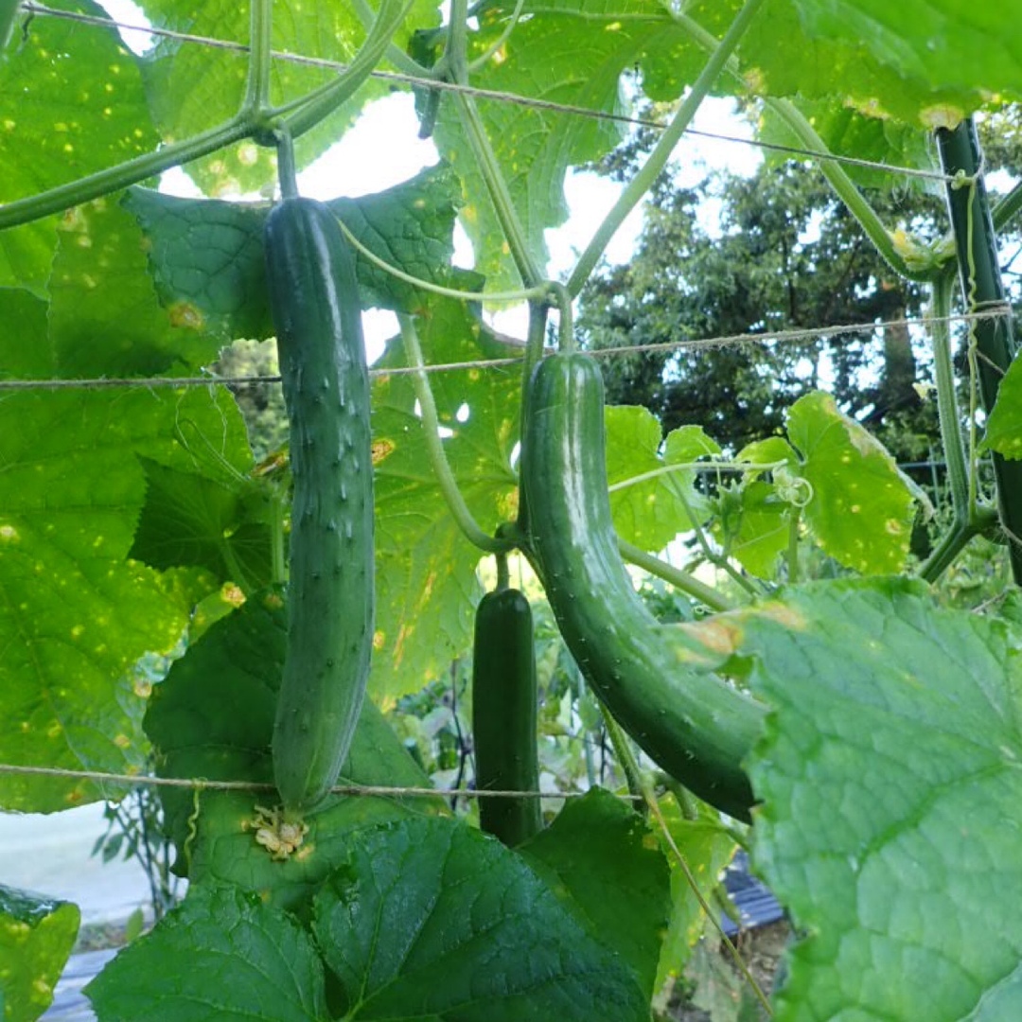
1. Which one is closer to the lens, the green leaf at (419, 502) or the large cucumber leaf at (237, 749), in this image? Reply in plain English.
The large cucumber leaf.
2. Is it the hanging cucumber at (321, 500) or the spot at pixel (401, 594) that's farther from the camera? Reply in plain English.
Looks like the spot at pixel (401, 594).
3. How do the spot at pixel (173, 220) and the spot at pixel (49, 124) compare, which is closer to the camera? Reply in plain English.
the spot at pixel (173, 220)
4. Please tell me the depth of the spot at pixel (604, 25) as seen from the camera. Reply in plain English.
Roughly 811 millimetres from the viewpoint.
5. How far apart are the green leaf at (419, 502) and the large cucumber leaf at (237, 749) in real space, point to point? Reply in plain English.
Looks like 192 millimetres.
